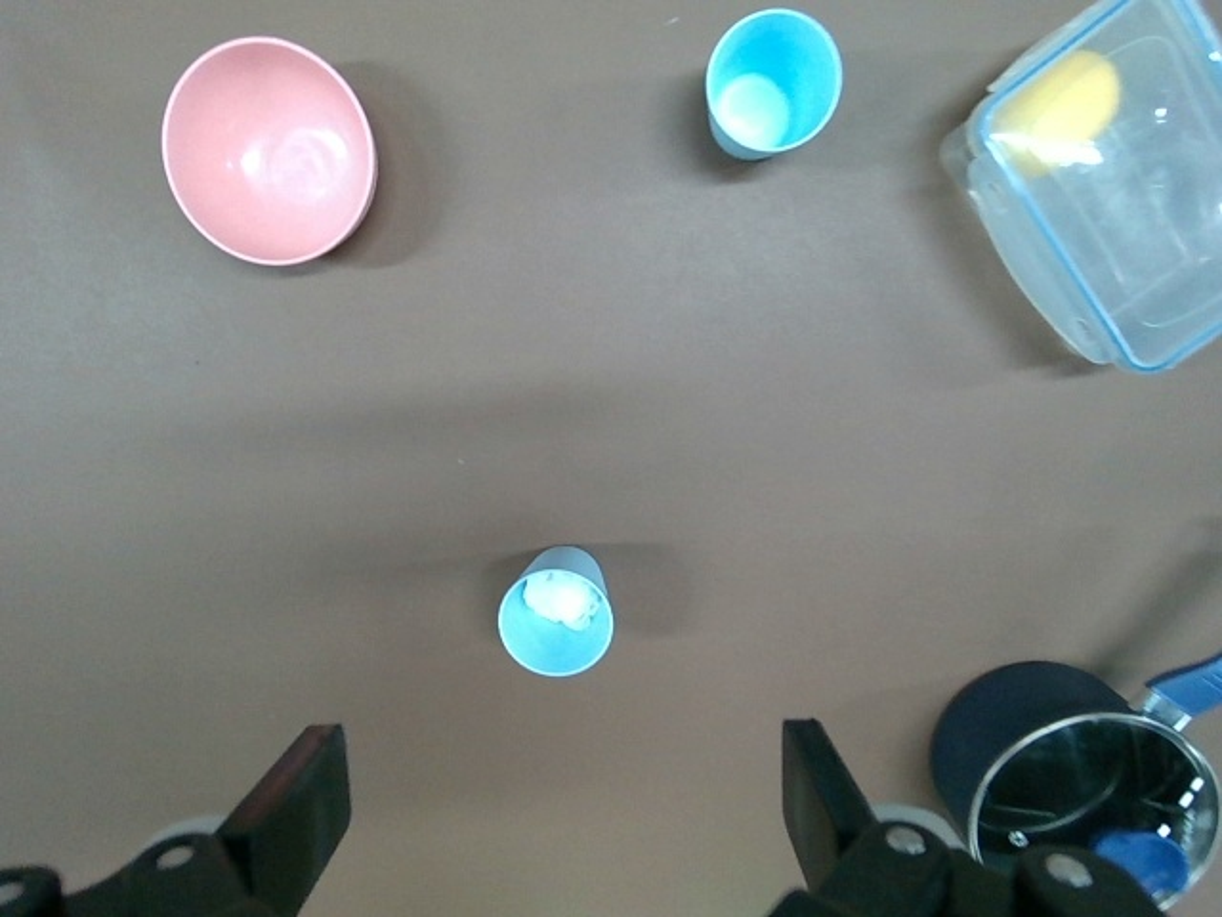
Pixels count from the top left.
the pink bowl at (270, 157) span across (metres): 0.133
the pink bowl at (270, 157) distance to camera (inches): 19.5
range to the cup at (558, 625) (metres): 0.546
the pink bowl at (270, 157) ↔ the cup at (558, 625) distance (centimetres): 38.2
